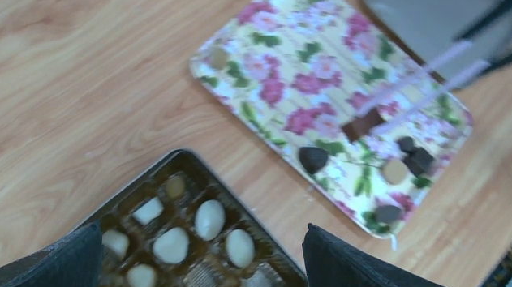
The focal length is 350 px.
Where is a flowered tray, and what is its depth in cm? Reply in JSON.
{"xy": [312, 58], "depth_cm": 42.3}
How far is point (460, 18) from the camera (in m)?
0.470
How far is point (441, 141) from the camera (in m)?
0.424
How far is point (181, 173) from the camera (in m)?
0.352
